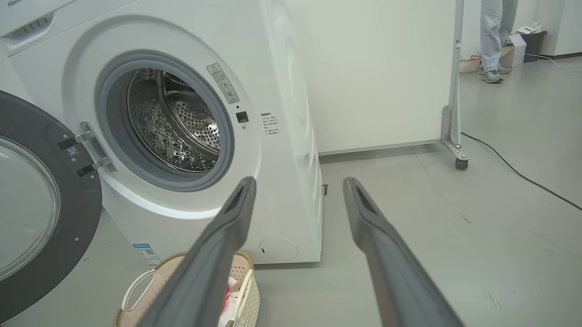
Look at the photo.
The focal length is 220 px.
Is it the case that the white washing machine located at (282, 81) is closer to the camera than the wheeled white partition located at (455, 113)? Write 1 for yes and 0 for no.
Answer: 1
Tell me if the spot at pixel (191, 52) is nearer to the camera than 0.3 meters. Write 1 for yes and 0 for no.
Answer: 0
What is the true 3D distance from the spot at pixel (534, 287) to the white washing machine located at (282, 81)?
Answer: That's roughly 709 millimeters.
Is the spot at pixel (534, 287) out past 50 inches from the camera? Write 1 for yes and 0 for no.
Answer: 0
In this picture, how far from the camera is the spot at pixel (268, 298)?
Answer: Estimated at 580 millimeters.
